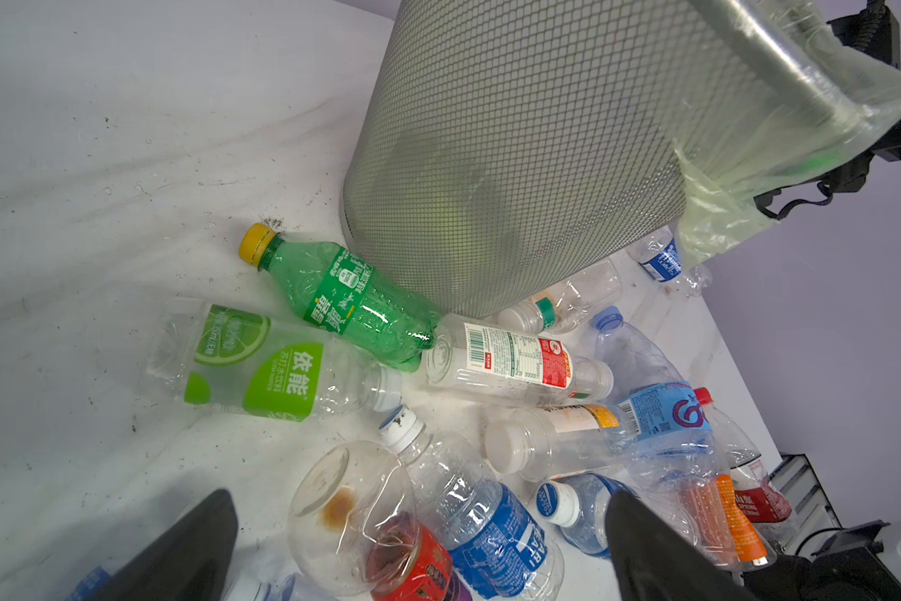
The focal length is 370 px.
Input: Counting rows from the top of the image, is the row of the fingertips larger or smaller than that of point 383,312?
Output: larger
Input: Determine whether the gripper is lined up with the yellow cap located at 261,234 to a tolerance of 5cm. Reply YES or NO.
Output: NO
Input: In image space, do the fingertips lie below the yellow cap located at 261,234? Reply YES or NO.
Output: YES
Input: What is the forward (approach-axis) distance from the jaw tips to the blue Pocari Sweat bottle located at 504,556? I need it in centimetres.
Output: 8.8cm
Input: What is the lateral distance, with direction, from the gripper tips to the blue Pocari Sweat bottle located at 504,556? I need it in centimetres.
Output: right by 5.6cm
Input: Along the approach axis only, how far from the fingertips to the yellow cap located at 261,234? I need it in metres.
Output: 0.201m
